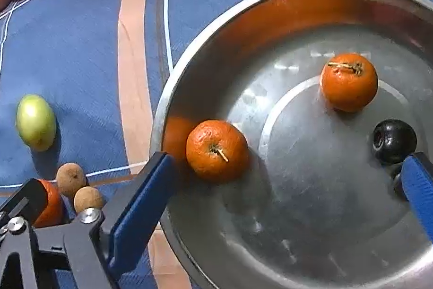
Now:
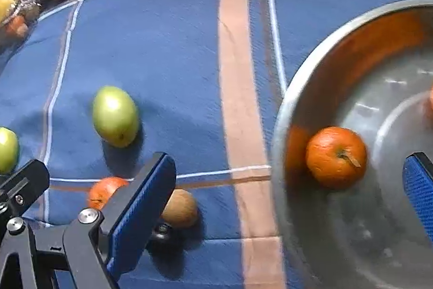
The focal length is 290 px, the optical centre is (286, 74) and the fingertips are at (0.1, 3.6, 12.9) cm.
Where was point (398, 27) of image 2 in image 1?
[285, 10]
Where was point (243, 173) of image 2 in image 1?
[140, 168]
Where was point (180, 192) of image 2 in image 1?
[88, 189]
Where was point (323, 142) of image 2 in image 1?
[197, 136]
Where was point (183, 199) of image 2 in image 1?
[90, 196]
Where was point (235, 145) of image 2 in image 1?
[131, 142]
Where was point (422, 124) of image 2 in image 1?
[316, 111]
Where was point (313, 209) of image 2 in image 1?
[195, 203]
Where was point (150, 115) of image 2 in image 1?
[65, 118]
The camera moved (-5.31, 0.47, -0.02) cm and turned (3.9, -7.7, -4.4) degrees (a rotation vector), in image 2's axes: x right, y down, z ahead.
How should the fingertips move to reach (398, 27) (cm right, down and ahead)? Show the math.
Same point in image 1: (285, 10)
Lens distortion: too large to triangulate
Depth by eye ≈ 19.9 cm
Right of the camera ≈ 8.2 cm
Down from the camera ≈ -3.5 cm
From the fingertips = (right, down, depth) - fingertips = (8.2, -3.5, 19.9) - (0.1, 3.6, 12.9) = (8.1, -7.1, 7.0) cm
Between the fingers? no
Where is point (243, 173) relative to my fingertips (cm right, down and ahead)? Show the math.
Same point in image 1: (140, 168)
Lens distortion: too large to triangulate
Depth by eye ≈ 18.2 cm
Right of the camera ≈ -2.8 cm
Down from the camera ≈ 6.5 cm
From the fingertips = (right, down, depth) - fingertips = (-2.8, 6.5, 18.2) - (0.1, 3.6, 12.9) = (-2.9, 2.9, 5.3) cm
Between the fingers? no
